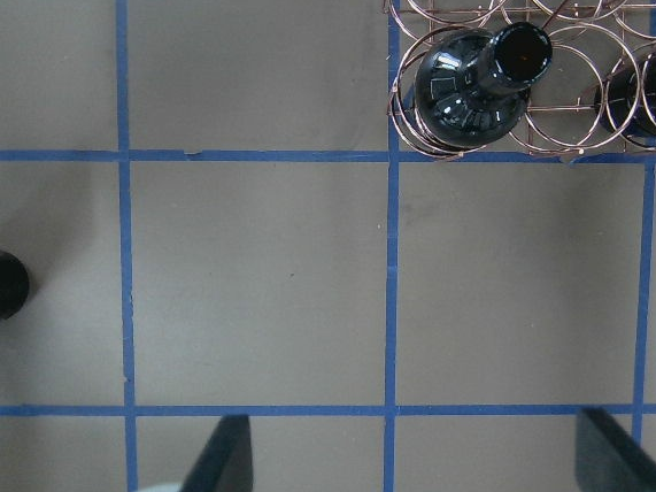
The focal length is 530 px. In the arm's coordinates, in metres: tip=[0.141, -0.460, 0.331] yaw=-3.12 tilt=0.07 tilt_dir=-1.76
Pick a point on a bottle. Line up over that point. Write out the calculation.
Bottle: at (455, 66)
Where the gripper would land: (379, 280)
Error right in the picture ≈ 0.040 m
Error up in the picture ≈ 0.146 m
Picture right, in the arm's axes = (cos(yaw), sin(yaw)) = (cos(-3.12), sin(-3.12)) = (-1.000, -0.022)
Picture up, in the arm's axes = (-sin(yaw), cos(yaw)) = (0.022, -1.000)
Move = error right × picture right + error up × picture up = 0.040 × (-1.000, -0.022) + 0.146 × (0.022, -1.000) = (-0.037, -0.147) m
New position = tip + move = (0.141, -0.460) + (-0.037, -0.147) = (0.104, -0.607) m
Distance to move = √((-0.037)² + (-0.147)²) = 0.152 m
Lined up already (within 0.02 m)? 0.152 ≥ 0.02, so no
